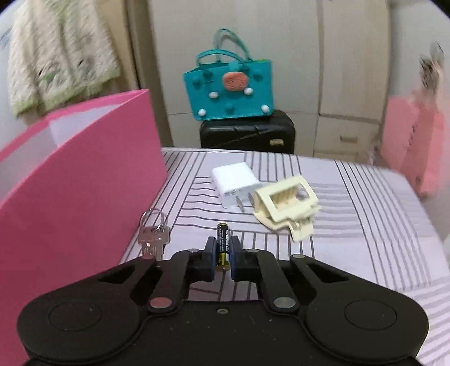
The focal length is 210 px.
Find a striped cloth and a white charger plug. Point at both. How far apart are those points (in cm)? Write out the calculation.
Striped cloth: at (366, 225), depth: about 17.6 cm
White charger plug: at (235, 187), depth: about 20.1 cm
Offset in the image plane: about 13.9 cm
Depth offset = 20.1 - 17.6 = 2.5 cm
Distance = sqrt(offset in the image plane^2 + depth offset^2) = sqrt(13.9^2 + 2.5^2) = 14.1 cm
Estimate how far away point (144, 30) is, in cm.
81.3
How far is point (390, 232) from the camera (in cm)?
16.4
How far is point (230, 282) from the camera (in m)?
0.149
